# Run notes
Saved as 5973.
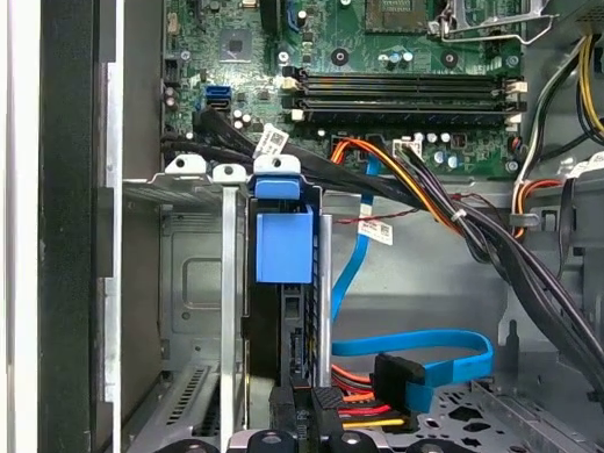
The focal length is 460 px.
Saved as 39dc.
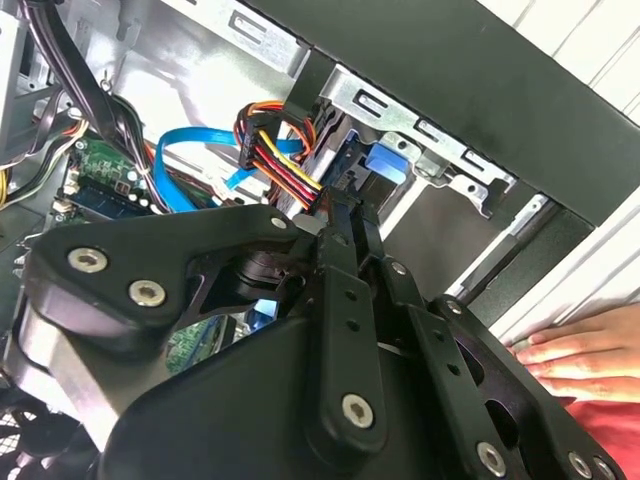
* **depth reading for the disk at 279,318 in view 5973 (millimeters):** 179
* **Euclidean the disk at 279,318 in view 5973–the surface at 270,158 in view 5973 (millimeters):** 62
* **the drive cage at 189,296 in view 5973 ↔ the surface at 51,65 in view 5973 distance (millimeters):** 200
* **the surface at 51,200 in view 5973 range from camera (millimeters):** 152
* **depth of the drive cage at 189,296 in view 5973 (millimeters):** 323
